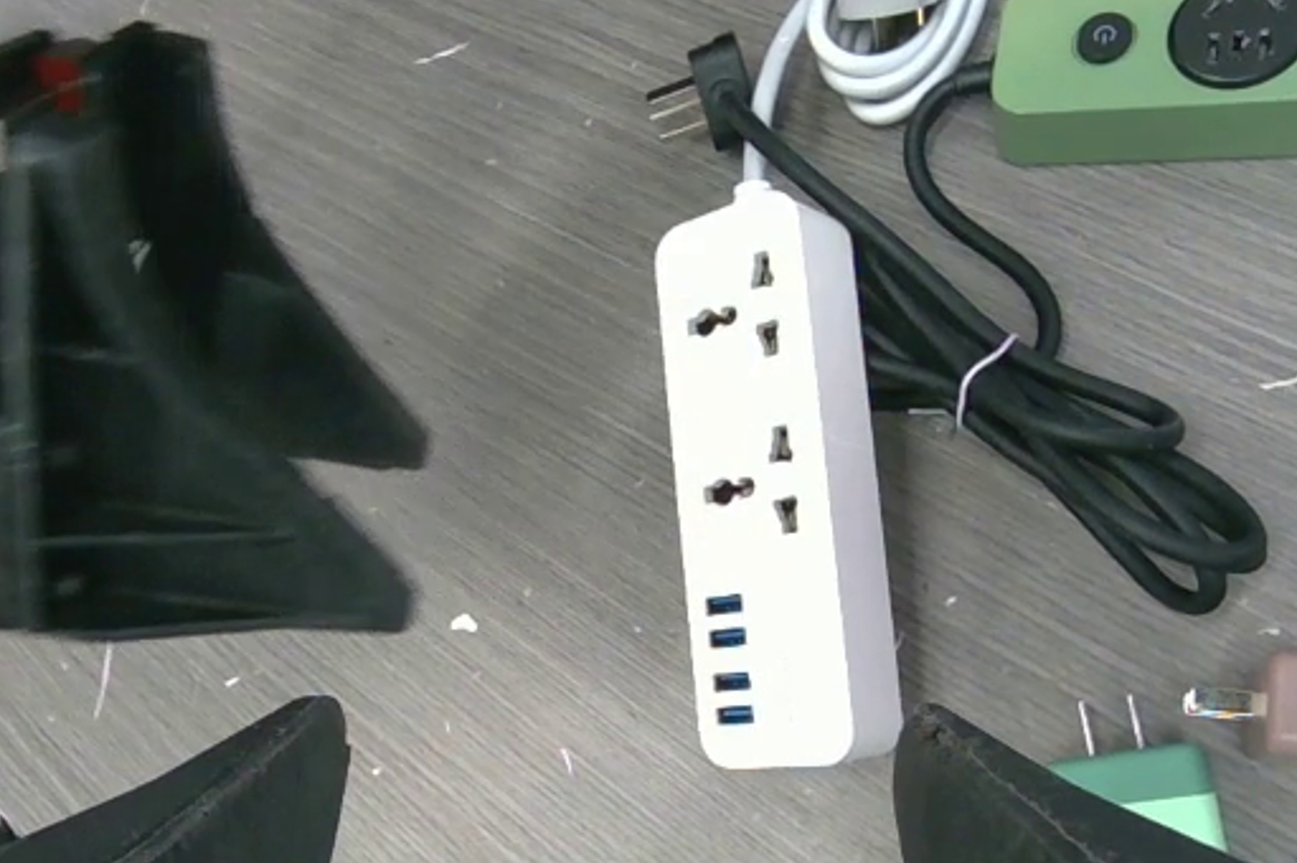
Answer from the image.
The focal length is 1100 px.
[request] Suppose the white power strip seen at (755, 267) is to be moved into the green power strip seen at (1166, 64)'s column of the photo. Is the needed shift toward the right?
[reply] yes
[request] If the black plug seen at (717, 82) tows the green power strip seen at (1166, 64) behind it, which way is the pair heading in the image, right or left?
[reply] left
